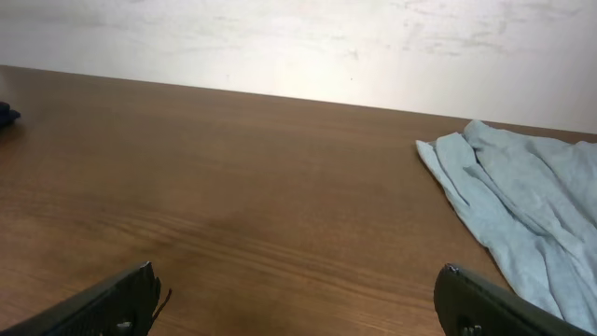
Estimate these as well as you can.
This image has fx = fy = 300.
Looking at the image, is the fabric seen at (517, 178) situated on the gripper's left or right? Answer: Right!
how far till the fingertips are even with the fabric Answer: 0.271 metres in the pointing direction.
